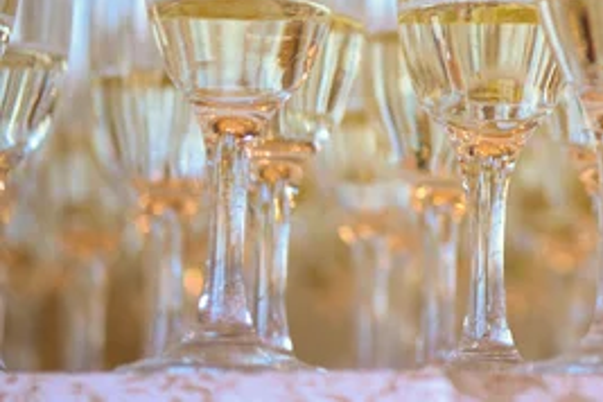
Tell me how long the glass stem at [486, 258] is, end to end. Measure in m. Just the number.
0.063
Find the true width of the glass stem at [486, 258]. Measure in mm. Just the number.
10
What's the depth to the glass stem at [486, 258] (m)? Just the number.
1.065
